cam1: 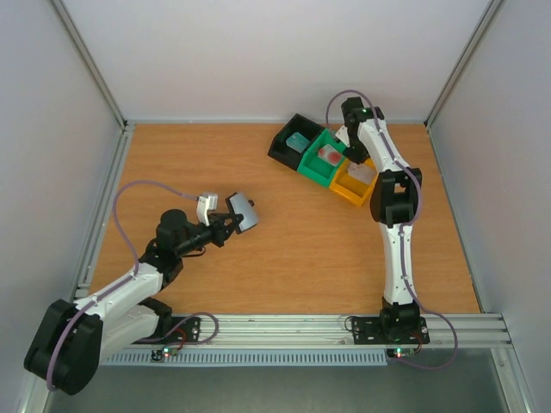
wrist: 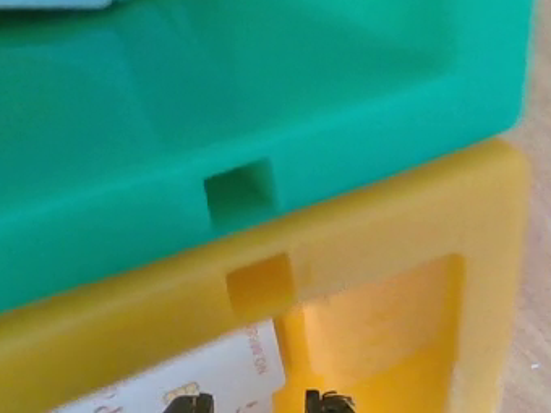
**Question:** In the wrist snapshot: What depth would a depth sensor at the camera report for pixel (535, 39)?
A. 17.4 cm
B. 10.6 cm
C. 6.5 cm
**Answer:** A

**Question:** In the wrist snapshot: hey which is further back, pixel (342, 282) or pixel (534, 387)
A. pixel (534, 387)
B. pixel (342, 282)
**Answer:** A

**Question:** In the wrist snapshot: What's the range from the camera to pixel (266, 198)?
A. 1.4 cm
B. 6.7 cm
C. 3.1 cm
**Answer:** B

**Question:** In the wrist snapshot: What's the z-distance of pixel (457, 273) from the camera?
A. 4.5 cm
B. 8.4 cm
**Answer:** B

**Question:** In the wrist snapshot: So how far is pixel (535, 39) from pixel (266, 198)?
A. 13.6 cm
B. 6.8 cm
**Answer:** A

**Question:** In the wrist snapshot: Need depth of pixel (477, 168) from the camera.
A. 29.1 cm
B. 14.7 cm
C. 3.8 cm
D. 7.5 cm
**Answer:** D

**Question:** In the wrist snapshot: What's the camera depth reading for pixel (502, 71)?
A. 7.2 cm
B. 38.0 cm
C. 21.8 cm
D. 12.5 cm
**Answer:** A

